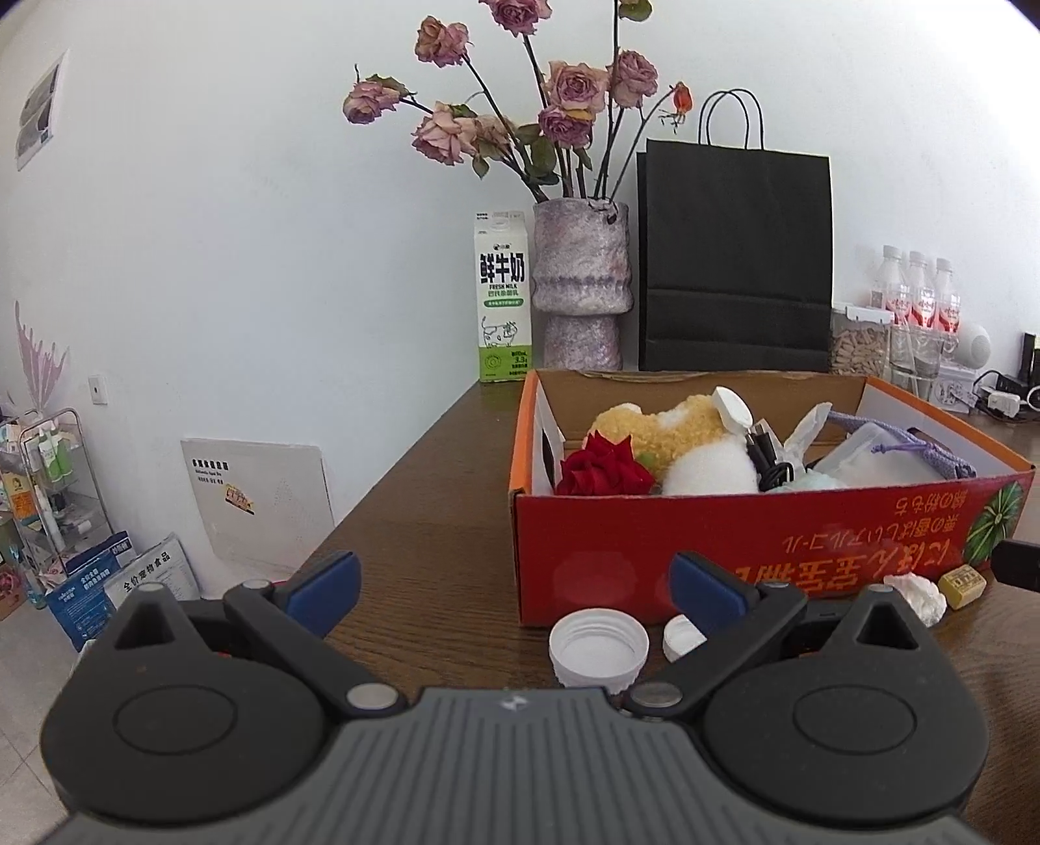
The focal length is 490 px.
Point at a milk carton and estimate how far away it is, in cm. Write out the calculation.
Position in the image: (504, 299)
Endpoints: (477, 298), (529, 296)
Span in the image = √((529 - 477)² + (298 - 296)²) = 52 px
Physical span ≈ 6.9 cm
Distance = focal length × physical span / span in the image = 490 × 6.9 / 52 = 65.0 cm
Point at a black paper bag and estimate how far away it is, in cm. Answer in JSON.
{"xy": [735, 260], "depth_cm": 53.9}
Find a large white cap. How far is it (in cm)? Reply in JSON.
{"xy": [598, 647], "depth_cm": 18.0}
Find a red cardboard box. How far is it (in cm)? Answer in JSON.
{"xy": [767, 553], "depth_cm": 18.7}
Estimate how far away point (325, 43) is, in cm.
59.9
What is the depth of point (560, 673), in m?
0.17
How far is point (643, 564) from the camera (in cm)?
19.2
